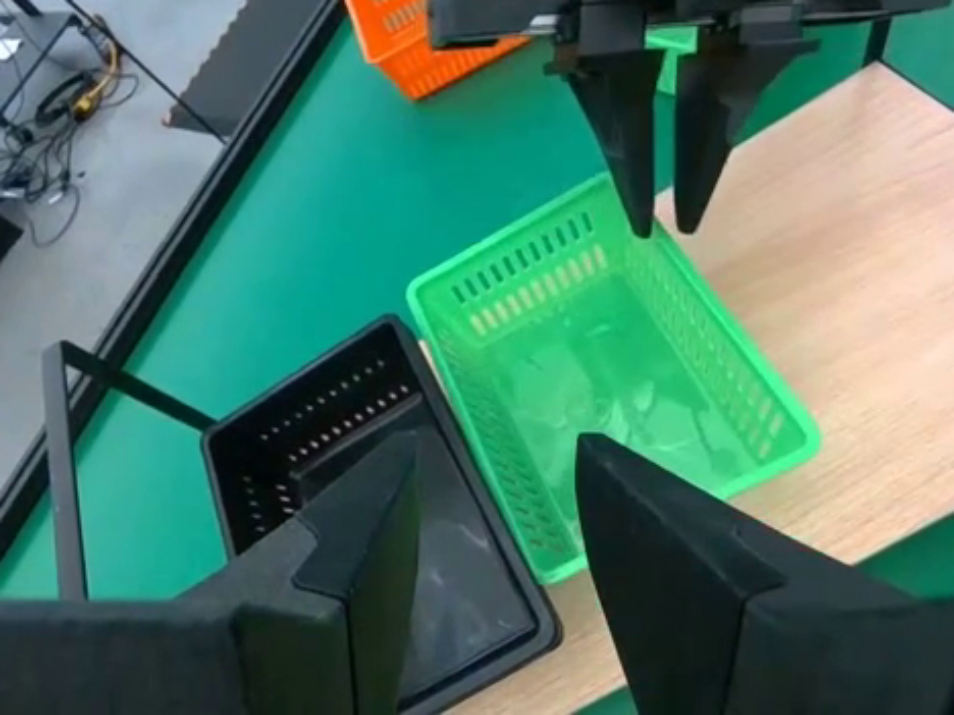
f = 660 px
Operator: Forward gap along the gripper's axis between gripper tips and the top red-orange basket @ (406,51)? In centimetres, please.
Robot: 42.5
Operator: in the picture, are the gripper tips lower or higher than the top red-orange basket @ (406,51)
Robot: lower
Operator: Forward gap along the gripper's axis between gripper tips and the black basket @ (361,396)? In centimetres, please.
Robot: 20.6
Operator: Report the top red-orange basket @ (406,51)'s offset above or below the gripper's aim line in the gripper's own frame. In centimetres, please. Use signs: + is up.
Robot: 9.9
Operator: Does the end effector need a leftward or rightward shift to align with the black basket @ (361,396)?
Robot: left
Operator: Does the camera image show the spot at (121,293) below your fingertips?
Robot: no
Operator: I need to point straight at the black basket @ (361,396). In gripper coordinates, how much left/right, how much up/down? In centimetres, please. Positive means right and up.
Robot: -4.9, -7.6
